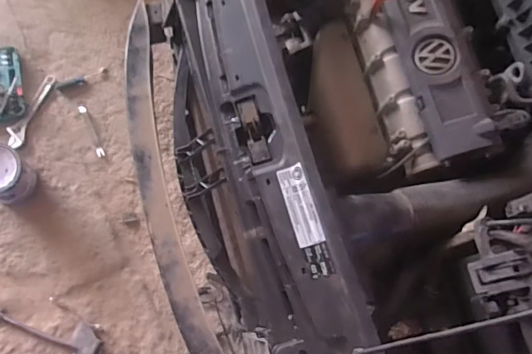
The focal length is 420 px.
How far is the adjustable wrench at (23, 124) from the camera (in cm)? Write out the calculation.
Edges: (48, 75), (10, 147)
Physical size across the line of sight ~ 29.2 cm
Size in the image = sqrt((48 - 10)**2 + (147 - 75)**2) = 81 px
Distance from the camera = focal length * physical size / size in the image = 420 * 29.2 / 81 = 151.4 cm
